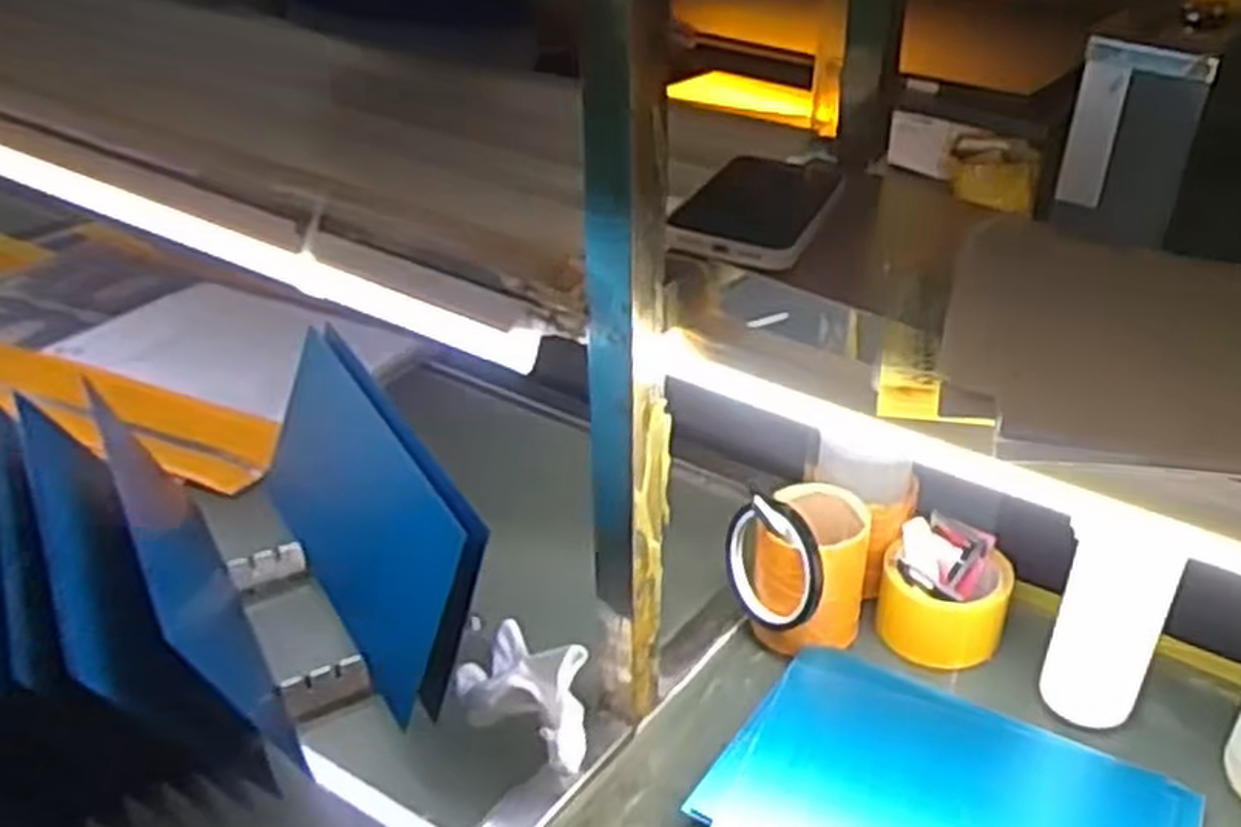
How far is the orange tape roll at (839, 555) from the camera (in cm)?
76.2
